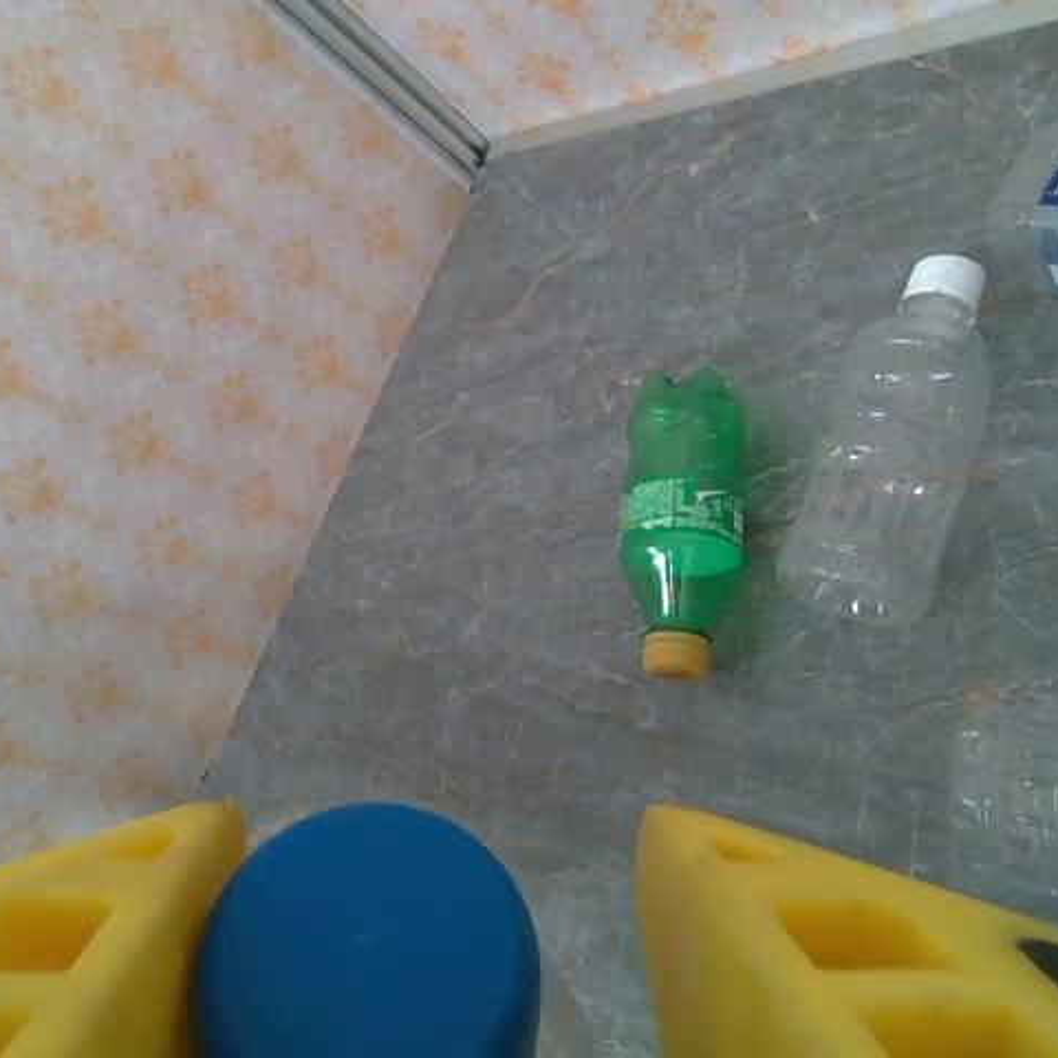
> A robot ignoring depth compares the image sizes of the green bottle near column 682, row 538 and the blue cap near column 373, row 935. Would it overestimate or underestimate the true size of the green bottle near column 682, row 538 relative to the blue cap near column 373, row 935?
underestimate
> If each object's y is its pixel distance from the top edge of the image, which is farther from zero, the green bottle near column 682, row 538 or the blue cap near column 373, row 935?
the blue cap
> Sweeping across the image from its left edge, which of the green bottle near column 682, row 538 or the blue cap near column 373, row 935 would the gripper draw level with first?
the blue cap
> If the blue cap near column 373, row 935 were picked up and set down right beside the green bottle near column 682, row 538, would it have moved mostly away from the camera or toward the camera?
away from the camera
> If a scanner moves across this frame left to right, which of the blue cap near column 373, row 935 or the green bottle near column 682, row 538 gets scanned earlier?
the blue cap
